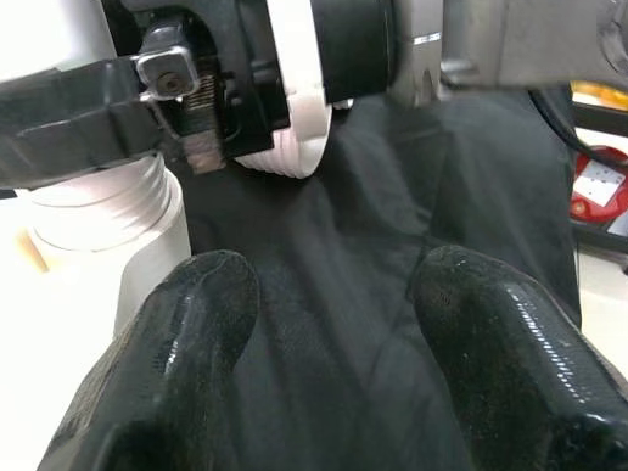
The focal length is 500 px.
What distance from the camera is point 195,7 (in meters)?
0.106

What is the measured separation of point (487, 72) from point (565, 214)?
16.4 centimetres

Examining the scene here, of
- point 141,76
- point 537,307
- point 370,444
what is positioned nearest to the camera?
point 537,307

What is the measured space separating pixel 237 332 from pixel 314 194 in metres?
0.167

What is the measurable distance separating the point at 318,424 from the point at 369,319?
0.160ft

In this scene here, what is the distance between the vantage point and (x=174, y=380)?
6.0 centimetres

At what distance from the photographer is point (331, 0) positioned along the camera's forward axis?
11.1cm

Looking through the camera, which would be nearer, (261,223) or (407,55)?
(407,55)

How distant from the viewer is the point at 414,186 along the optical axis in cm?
25.6

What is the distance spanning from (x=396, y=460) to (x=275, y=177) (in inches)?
5.78

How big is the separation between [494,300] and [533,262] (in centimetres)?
17.8

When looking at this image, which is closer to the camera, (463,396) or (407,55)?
(463,396)

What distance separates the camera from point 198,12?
106 mm

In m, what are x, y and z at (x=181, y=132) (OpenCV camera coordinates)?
(-0.031, -0.024, 0.114)

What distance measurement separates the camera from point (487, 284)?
0.076m

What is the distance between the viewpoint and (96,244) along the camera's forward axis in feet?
0.472

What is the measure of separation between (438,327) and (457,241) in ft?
0.504

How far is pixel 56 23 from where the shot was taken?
10.6cm

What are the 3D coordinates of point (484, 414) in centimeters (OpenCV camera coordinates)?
(2.4, 2.6, 7.1)

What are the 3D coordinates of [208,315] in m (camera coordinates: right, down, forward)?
(-0.015, 0.012, 0.072)

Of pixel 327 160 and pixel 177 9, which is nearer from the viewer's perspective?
pixel 177 9

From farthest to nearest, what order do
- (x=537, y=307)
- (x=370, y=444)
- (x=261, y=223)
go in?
(x=261, y=223), (x=370, y=444), (x=537, y=307)

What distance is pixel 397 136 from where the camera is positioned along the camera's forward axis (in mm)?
279
